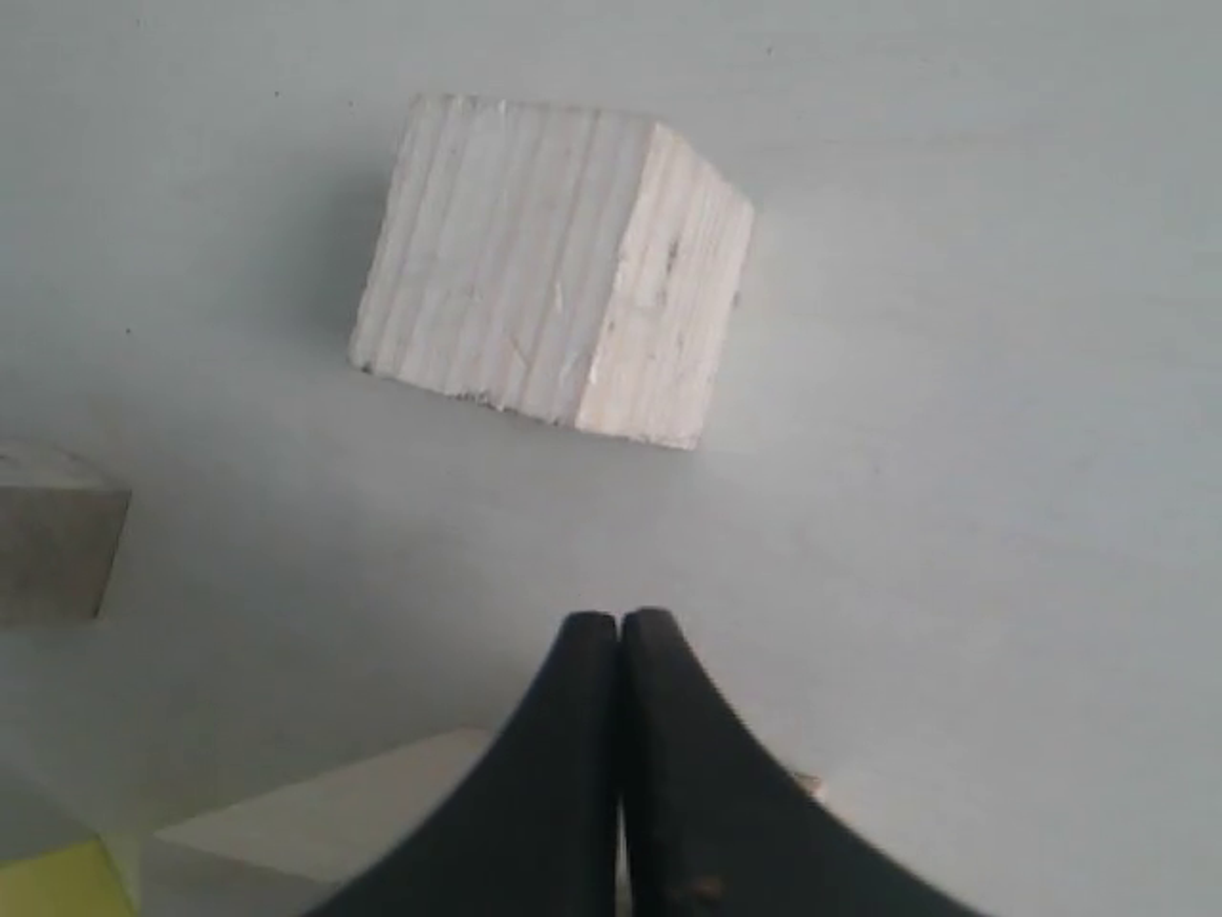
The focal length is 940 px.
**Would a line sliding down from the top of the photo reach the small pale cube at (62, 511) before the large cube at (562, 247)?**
no

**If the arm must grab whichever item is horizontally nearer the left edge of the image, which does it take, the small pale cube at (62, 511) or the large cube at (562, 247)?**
the small pale cube

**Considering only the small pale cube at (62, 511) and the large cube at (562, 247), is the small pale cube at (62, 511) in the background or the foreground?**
the background

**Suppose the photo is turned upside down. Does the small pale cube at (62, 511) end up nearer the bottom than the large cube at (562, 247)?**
no

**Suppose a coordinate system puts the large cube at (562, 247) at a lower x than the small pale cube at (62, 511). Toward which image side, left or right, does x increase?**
left

